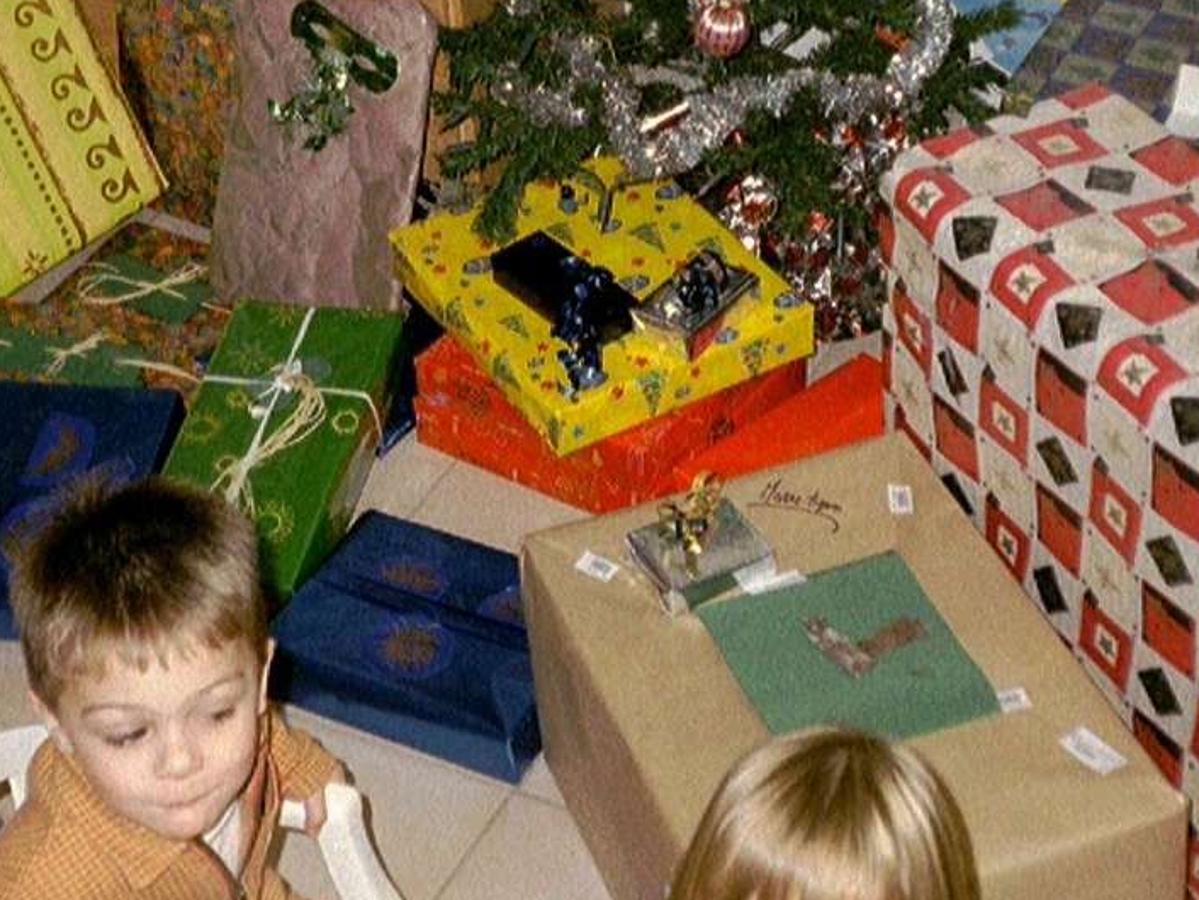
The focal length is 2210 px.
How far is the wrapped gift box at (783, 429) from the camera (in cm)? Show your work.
Edge pixels: (675, 488), (881, 360)
Actual size ≈ 35.2 cm
Size in the image = √((881 - 675)² + (488 - 360)²) = 243 px
Distance from the camera = focal length · actual size / size in the image = 2210 · 35.2 / 243 = 320.1 cm
